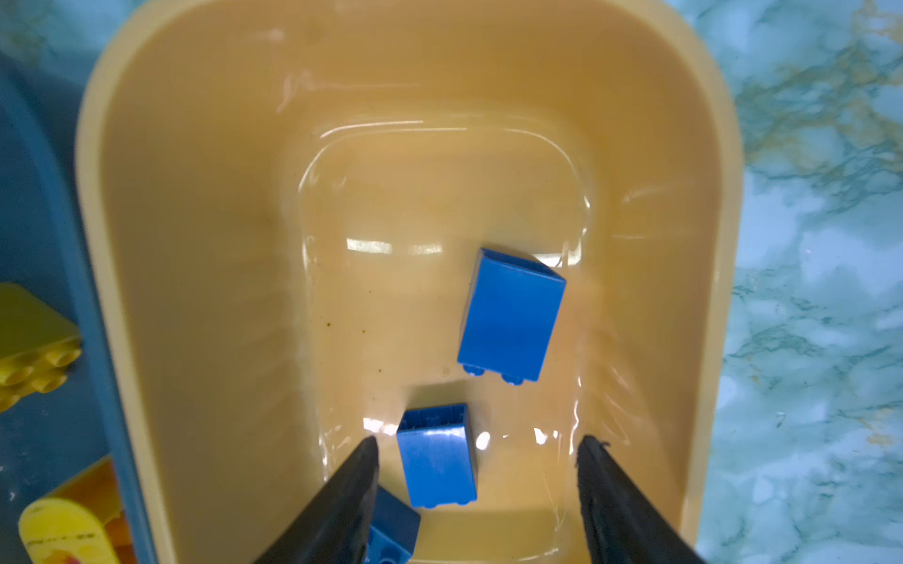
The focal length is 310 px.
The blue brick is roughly 3cm across.
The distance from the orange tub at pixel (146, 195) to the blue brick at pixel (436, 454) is 13cm.
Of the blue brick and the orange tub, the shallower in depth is the orange tub.
